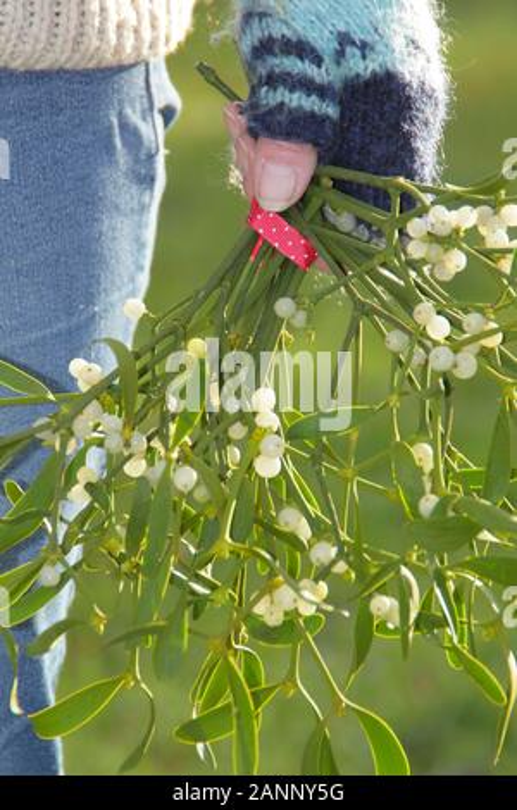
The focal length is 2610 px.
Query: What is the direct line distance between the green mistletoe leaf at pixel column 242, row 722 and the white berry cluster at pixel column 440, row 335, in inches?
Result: About 6.9 inches.
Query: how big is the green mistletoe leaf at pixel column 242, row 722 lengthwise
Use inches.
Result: About 1.8 inches.
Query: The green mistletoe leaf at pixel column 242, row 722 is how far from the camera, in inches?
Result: About 41.3 inches.
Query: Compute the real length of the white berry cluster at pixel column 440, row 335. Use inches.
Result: About 1.8 inches.
